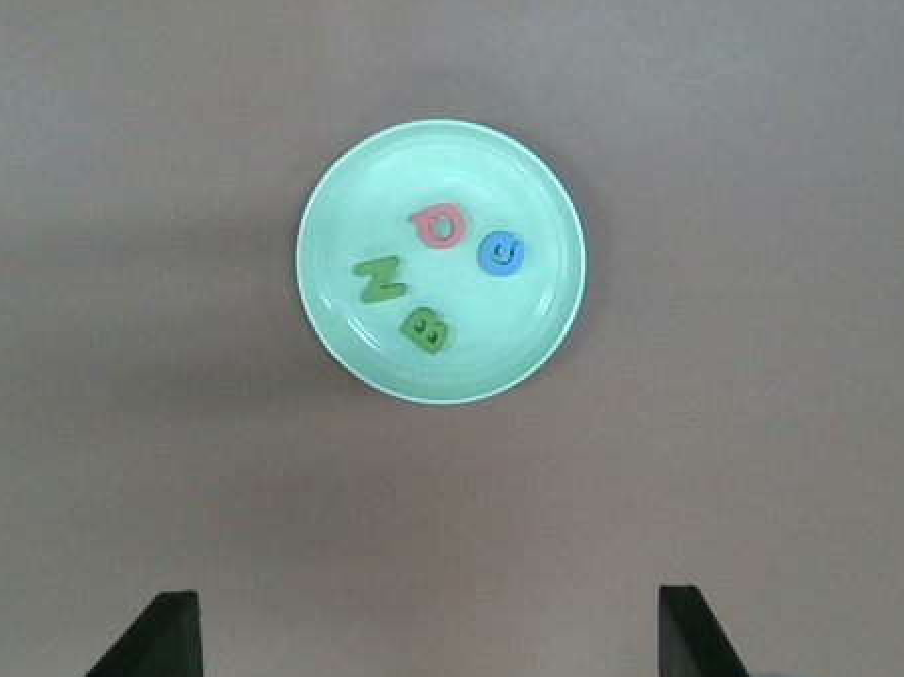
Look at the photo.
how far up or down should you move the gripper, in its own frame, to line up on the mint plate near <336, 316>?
up 1.6 centimeters
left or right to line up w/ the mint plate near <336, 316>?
left
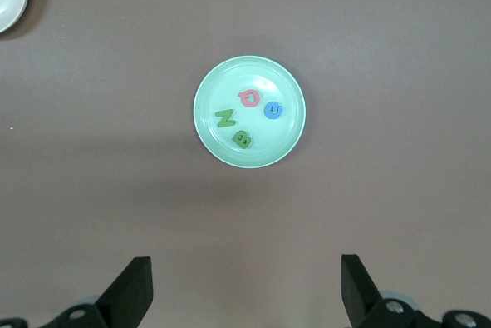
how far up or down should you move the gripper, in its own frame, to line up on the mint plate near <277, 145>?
up 0.8 centimeters
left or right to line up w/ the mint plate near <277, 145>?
right
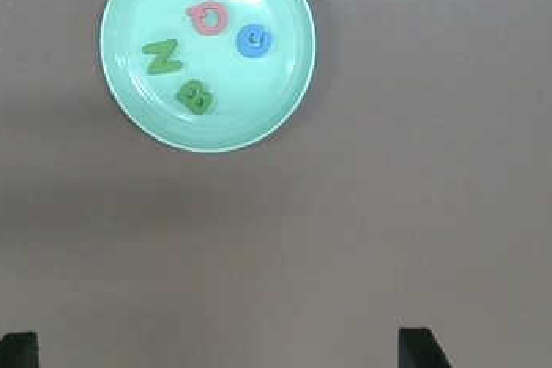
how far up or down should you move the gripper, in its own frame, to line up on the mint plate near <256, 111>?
up 1.7 centimeters
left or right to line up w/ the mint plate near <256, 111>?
right
